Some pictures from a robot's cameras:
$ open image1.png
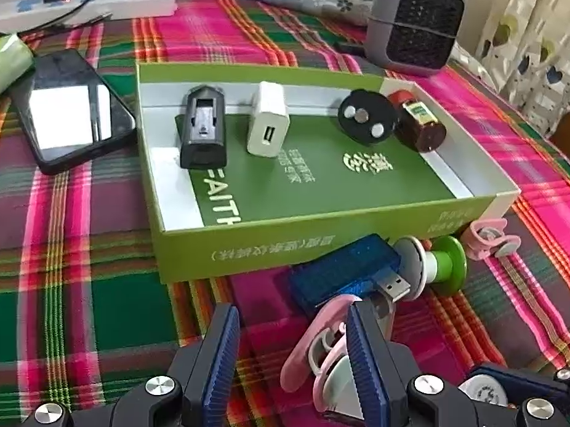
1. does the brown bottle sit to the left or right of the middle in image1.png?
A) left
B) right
B
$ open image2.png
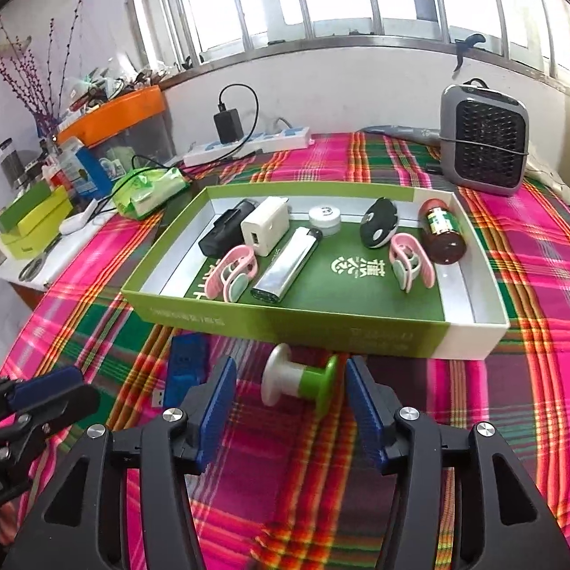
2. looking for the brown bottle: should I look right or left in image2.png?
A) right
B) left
A
